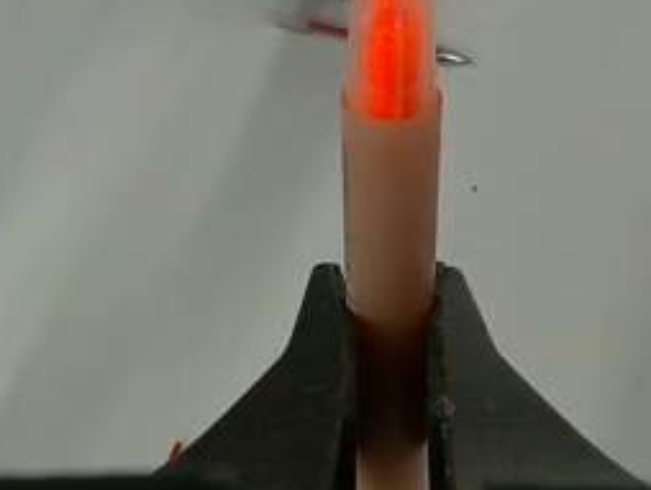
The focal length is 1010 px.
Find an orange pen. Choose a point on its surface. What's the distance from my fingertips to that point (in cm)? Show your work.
Where the fingertips would meet: at (397, 293), depth ≈ 14.9 cm
Orange pen: at (390, 101), depth ≈ 10.3 cm
Ahead = object depth - fingertip depth = 10.3 - 14.9 = -4.6 cm
Right of the fingertips ≈ 0.0 cm
Down from the fingertips ≈ -2.6 cm
Distance = sqrt(ahead^2 + right^2 + down^2) = sqrt((-4.6)^2 + 0.0^2 + (-2.6)^2) = 5.3 cm
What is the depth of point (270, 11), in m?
0.543
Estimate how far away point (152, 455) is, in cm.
43.5
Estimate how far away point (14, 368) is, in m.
0.500
